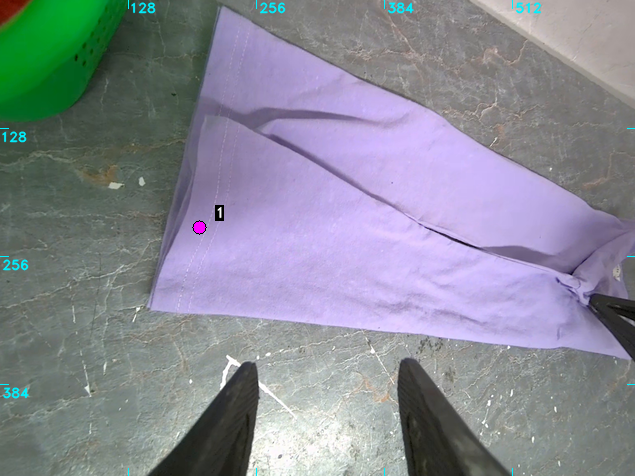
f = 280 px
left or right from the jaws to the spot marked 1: Left
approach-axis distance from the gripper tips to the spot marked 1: 4 inches
